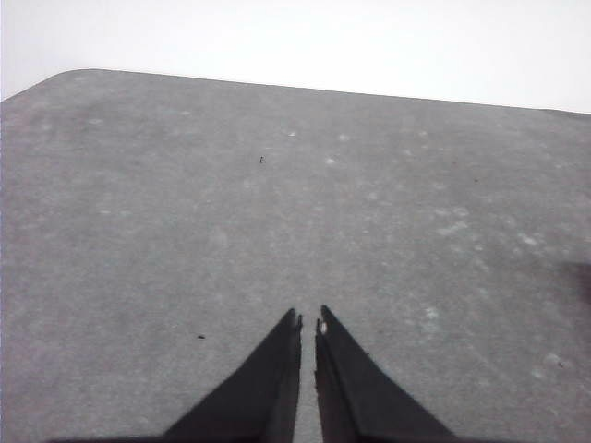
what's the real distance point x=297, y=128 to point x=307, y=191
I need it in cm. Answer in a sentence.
As the crow flies, point x=297, y=128 to point x=307, y=191 is 16.8 centimetres.
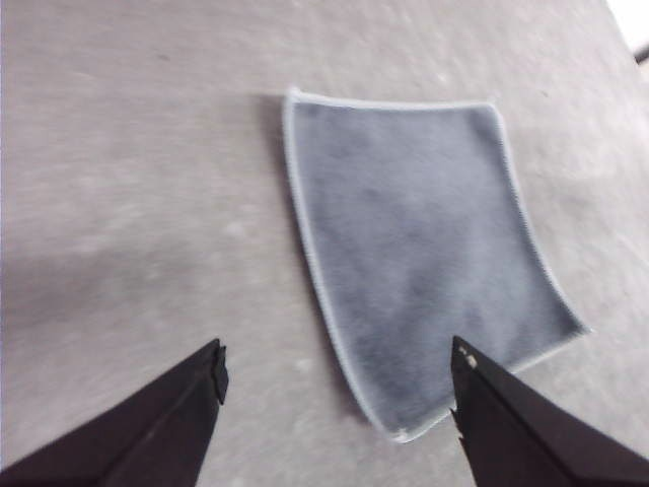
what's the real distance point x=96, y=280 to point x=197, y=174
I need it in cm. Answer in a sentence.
As the crow flies, point x=96, y=280 to point x=197, y=174 is 8.2 centimetres.
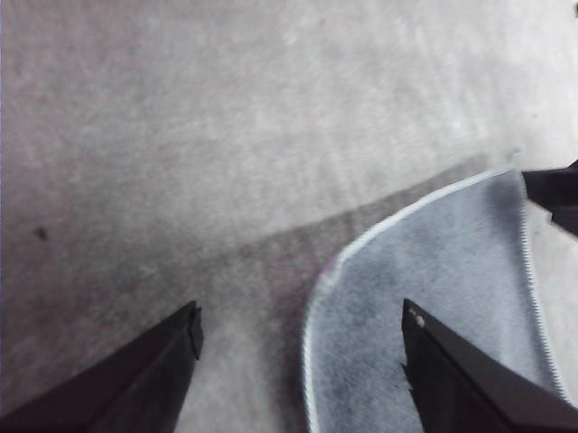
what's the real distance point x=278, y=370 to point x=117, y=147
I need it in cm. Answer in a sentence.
As the crow flies, point x=278, y=370 to point x=117, y=147 is 9.3 centimetres.
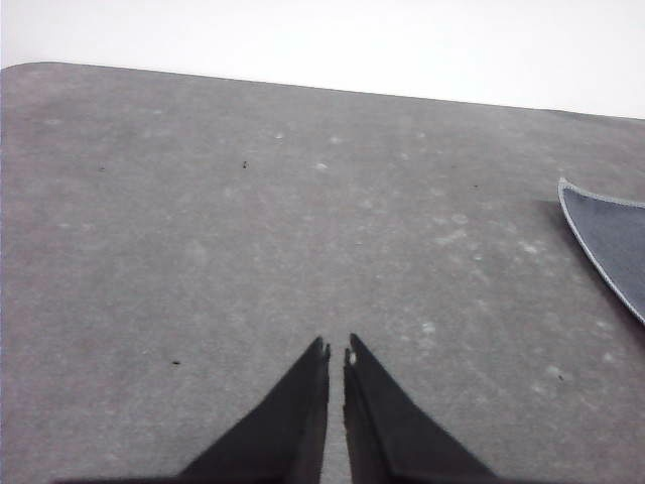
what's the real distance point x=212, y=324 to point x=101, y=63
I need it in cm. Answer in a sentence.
As the crow flies, point x=212, y=324 to point x=101, y=63 is 56.5 centimetres.
